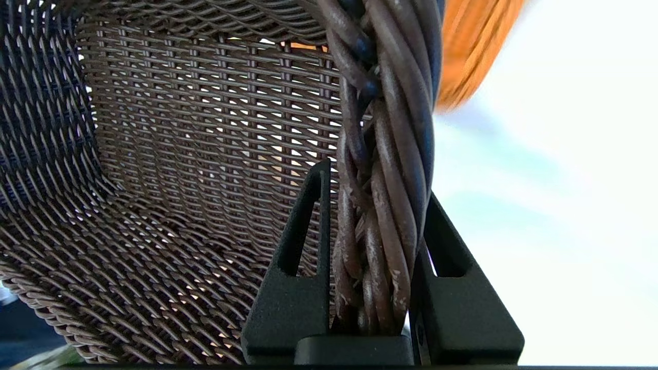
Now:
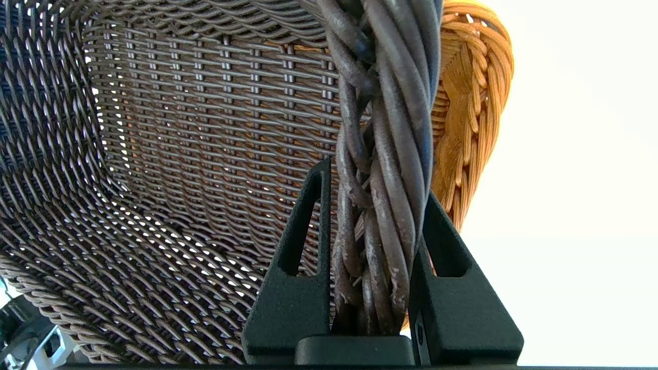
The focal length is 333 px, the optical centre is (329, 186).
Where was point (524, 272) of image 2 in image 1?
[550, 127]
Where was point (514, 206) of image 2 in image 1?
[553, 62]
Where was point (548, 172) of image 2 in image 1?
[593, 25]
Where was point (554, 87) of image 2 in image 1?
out of view
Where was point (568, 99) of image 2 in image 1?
out of view
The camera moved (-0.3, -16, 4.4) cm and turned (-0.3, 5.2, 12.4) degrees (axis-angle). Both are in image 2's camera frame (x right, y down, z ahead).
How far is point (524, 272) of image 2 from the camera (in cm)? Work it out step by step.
Same point in image 1: (550, 127)
Lens distortion: small
With the camera's turn undone = (550, 127) rotated by (0.3, -5.2, -12.4) degrees = (493, 88)
Parallax in y = 88 − 272 = -184 px
Pixels from centre = 88 − 186 = -98 px
Depth = (focal length × move down − pixels from centre × move ahead) ÷ parallax = (333 × (-16) − (-98) × 4.4) ÷ (-184) = (-5328 − (-431.2)) ÷ (-184) = -4896.8 ÷ (-184) = 26.6 cm
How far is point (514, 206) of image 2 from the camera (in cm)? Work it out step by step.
Same point in image 1: (553, 62)
Lens distortion: small
With the camera's turn undone = (553, 62) rotated by (0.3, -5.2, -12.4) degrees = (482, 26)
Parallax in y = 26 − 206 = -180 px
Pixels from centre = 26 − 186 = -160 px
Depth = (focal length × move down − pixels from centre × move ahead) ÷ parallax = (333 × (-16) − (-160) × 4.4) ÷ (-180) = (-5328 − (-704)) ÷ (-180) = -4624 ÷ (-180) = 25.7 cm
